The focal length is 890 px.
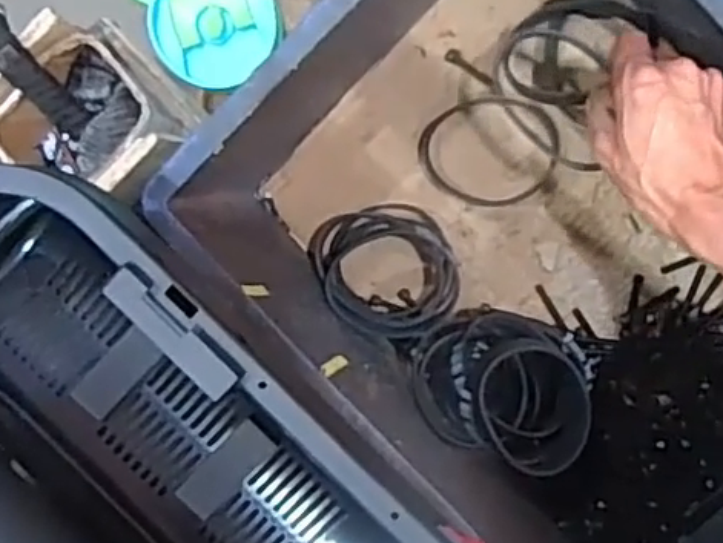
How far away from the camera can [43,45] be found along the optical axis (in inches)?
27.26

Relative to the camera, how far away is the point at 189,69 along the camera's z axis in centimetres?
70.3

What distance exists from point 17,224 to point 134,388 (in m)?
0.098

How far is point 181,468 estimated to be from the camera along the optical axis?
0.439 metres

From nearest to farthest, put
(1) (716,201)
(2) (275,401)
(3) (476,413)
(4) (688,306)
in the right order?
(2) (275,401) < (1) (716,201) < (3) (476,413) < (4) (688,306)

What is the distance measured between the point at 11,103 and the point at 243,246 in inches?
9.18

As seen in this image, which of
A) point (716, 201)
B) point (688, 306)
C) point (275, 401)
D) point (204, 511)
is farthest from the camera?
point (688, 306)

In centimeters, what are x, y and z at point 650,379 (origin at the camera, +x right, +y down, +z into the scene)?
(22.7, 8.5, 68.9)

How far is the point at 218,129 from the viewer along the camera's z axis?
0.573 meters

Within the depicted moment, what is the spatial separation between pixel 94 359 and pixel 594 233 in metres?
0.401

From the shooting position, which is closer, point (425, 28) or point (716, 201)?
point (716, 201)

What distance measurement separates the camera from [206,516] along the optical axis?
43.4 cm

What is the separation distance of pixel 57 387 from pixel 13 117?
1.165ft

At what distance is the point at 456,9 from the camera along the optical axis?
0.681 m

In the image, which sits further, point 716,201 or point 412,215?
point 412,215

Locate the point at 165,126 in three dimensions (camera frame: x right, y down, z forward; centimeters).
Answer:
(-15.3, -11.3, 69.9)

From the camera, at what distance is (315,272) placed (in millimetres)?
686

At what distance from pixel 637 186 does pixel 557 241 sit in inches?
6.22

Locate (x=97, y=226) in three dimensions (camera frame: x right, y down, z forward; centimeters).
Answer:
(-11.6, -2.0, 39.4)

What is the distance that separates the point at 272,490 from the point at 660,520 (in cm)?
37.4

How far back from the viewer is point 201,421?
44.2 cm

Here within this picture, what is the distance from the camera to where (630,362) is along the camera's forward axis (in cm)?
69.1

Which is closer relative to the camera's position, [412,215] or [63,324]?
[63,324]
